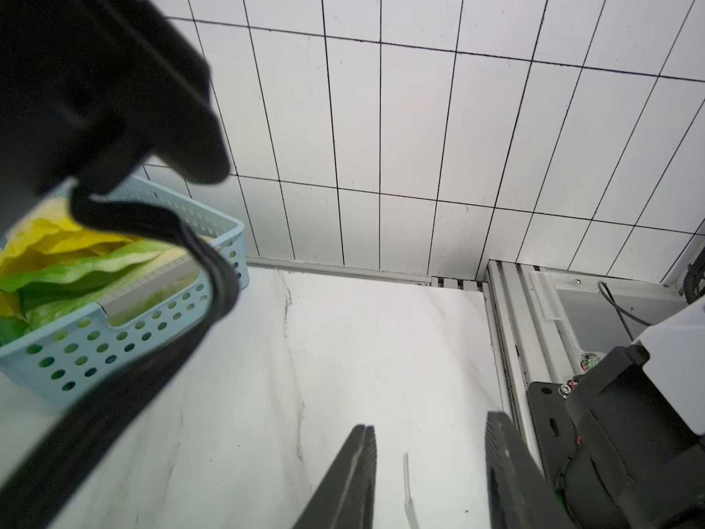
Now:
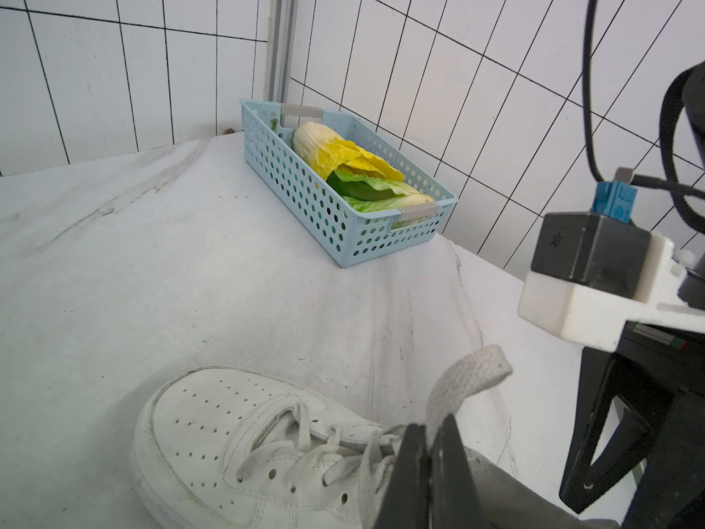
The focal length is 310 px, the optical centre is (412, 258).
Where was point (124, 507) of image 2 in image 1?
out of view
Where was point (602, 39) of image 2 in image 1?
out of view
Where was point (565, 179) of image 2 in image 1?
[384, 137]
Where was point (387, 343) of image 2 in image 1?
[110, 524]
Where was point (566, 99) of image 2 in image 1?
[327, 35]
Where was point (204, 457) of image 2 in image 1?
out of view
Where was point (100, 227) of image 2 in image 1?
out of view
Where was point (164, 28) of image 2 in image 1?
out of view
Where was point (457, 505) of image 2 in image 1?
on the gripper
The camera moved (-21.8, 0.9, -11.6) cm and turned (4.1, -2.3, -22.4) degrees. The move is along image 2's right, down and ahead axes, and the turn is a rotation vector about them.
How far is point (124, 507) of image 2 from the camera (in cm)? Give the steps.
Same point in image 1: out of view, so can't triangulate
Depth by eye ≈ 17.2 cm
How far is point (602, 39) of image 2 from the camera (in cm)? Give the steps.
Same point in image 1: out of view, so can't triangulate
Depth by eye ≈ 41.9 cm
